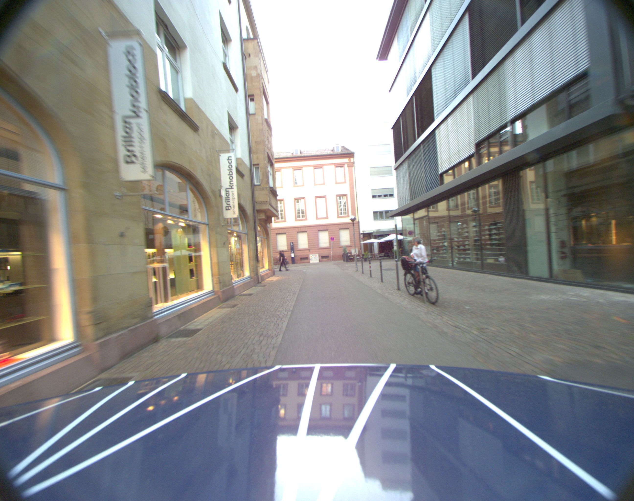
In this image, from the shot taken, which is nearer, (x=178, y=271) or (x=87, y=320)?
(x=87, y=320)

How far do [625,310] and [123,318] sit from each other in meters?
9.35

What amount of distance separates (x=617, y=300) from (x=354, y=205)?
81.0 feet

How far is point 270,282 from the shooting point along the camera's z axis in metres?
12.3

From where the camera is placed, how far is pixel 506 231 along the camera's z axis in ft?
26.1

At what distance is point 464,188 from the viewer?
9461 millimetres

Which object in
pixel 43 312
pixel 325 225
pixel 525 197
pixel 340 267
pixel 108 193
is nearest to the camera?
pixel 43 312

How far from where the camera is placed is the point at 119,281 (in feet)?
11.5

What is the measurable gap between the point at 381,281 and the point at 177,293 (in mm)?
8236

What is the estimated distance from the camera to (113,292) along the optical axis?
3363mm

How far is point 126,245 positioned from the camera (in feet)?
12.1

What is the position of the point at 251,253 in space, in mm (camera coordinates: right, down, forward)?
(-3214, 41, 10708)

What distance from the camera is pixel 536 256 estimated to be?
7322 mm

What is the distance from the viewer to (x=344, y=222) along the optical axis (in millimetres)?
28583

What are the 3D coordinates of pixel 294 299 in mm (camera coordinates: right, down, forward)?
(-831, 1615, 7714)

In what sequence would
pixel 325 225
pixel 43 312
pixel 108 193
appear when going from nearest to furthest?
1. pixel 43 312
2. pixel 108 193
3. pixel 325 225

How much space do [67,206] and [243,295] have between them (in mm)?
6317

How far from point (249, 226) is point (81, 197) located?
764 cm

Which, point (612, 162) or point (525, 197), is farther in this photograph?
point (525, 197)

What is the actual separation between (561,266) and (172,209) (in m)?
12.5

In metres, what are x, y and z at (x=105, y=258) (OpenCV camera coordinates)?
(-3.14, 0.09, 3.28)

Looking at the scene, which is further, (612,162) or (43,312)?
(612,162)

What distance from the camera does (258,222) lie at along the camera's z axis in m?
12.3
